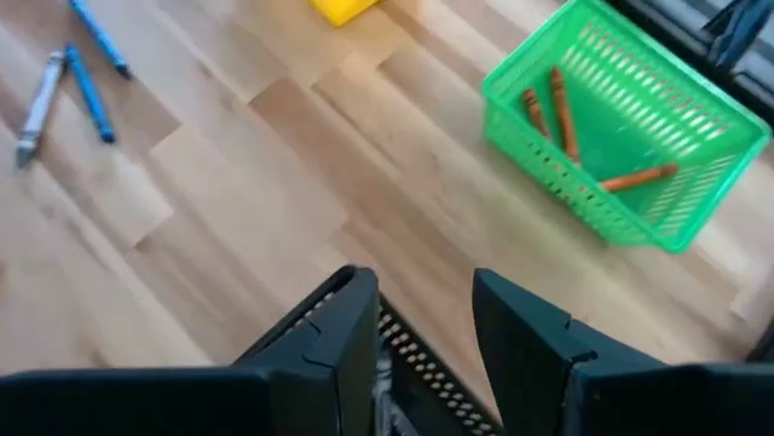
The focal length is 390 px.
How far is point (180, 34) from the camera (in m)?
0.306
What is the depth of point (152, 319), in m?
0.248
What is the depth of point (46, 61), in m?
0.292
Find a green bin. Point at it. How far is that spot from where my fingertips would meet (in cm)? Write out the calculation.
Where the fingertips would meet: at (432, 284), depth ≈ 10.9 cm
Green bin: at (617, 133), depth ≈ 29.9 cm
Ahead = object depth − fingertip depth = 29.9 − 10.9 = 19.0 cm
Right of the fingertips ≈ 16.0 cm
Down from the fingertips ≈ -8.3 cm
Straight-line distance = √(ahead² + right² + down²) = √(19.0² + 16.0² + (-8.3)²) = 26.2 cm
